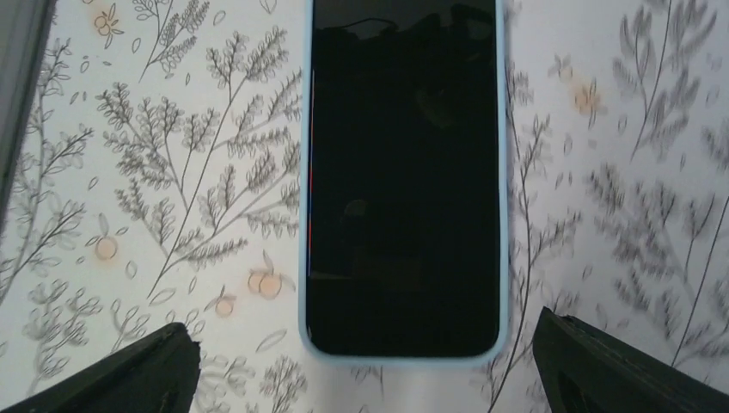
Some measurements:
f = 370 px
(1) Is the dark phone situated within 21 mm of the tips of the gripper's fingers, straight-line?
Solution: no
(2) Advancing 20 mm: do the gripper fingertips pass the pale blue phone case seen at 398,361?
Solution: no
